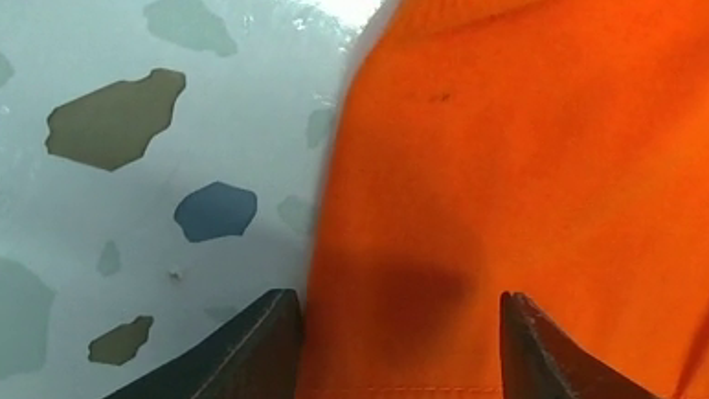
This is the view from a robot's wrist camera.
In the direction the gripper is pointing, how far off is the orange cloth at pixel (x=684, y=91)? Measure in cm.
The orange cloth at pixel (x=684, y=91): 5.0cm.
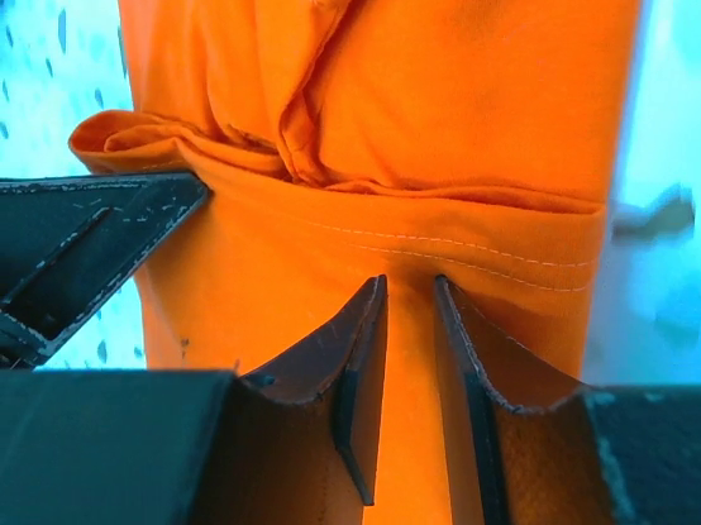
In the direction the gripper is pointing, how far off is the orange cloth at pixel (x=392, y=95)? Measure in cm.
The orange cloth at pixel (x=392, y=95): 4.0cm.
